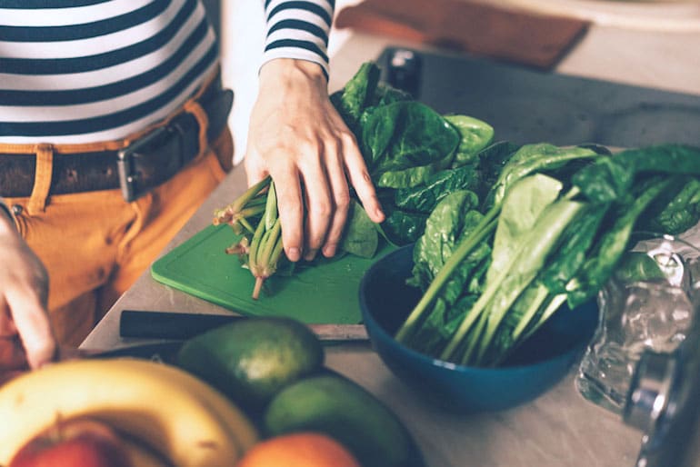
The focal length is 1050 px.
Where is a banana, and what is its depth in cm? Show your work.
Position in the image: (215, 404)
Opposite edges: (134, 360), (257, 441)
Apparent size = sqrt((257 - 134)**2 + (441 - 360)**2) = 147 px
Actual size ~ 9.6 cm
Distance from the camera = focal length * actual size / apparent size = 1050 * 9.6 / 147 = 68.6 cm
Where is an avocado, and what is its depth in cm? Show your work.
Position in the image: (254, 357)
Opposite edges: (177, 364), (323, 352)
Apparent size = sqrt((323 - 177)**2 + (364 - 352)**2) = 146 px
Actual size ~ 10.5 cm
Distance from the camera = focal length * actual size / apparent size = 1050 * 10.5 / 146 = 75.5 cm
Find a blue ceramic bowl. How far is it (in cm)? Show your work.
Position in the image: (457, 378)
Opposite edges: (363, 316), (565, 374)
Apparent size = sqrt((565 - 363)**2 + (374 - 316)**2) = 210 px
Actual size ~ 16.5 cm
Distance from the camera = focal length * actual size / apparent size = 1050 * 16.5 / 210 = 82.5 cm
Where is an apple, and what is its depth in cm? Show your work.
Position in the image: (74, 446)
Opposite edges: (15, 454), (123, 443)
Apparent size = sqrt((123 - 15)**2 + (454 - 443)**2) = 109 px
Actual size ~ 6.3 cm
Distance from the camera = focal length * actual size / apparent size = 1050 * 6.3 / 109 = 60.7 cm
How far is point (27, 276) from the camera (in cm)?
79.6
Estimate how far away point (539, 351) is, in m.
0.88
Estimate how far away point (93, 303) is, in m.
1.31
